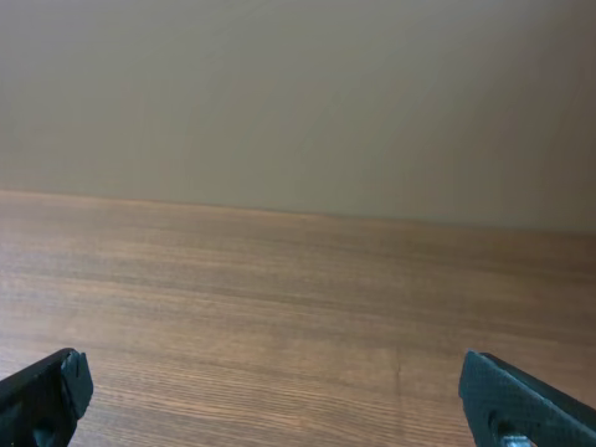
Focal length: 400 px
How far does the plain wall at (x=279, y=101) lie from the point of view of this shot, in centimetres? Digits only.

55.7

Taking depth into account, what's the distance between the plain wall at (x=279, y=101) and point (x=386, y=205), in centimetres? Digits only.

22.1

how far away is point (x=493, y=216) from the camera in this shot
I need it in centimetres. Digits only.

61.0

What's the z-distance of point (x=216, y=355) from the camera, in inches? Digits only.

13.9

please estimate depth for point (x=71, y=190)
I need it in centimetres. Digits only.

65.0

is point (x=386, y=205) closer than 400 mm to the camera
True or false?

False.

